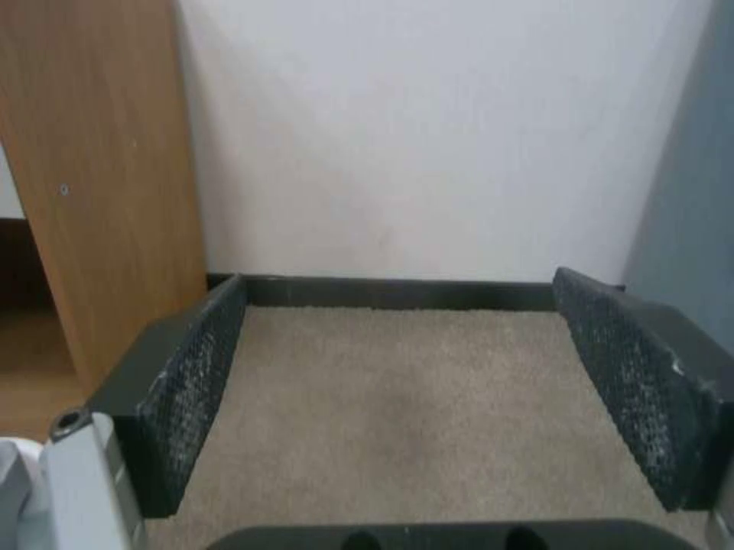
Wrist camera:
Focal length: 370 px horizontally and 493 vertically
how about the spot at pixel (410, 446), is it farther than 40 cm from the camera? Yes
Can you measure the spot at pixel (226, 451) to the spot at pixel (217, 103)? Around 41.7 cm
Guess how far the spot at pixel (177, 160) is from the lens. Around 58.0 cm
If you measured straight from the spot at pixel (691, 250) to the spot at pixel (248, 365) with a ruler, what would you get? Around 76.9 cm
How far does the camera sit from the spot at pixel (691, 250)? Around 61.4 cm
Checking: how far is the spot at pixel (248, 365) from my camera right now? Around 64.8 cm
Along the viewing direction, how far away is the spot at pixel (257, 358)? Around 66.1 cm
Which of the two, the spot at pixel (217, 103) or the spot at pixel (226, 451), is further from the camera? The spot at pixel (217, 103)
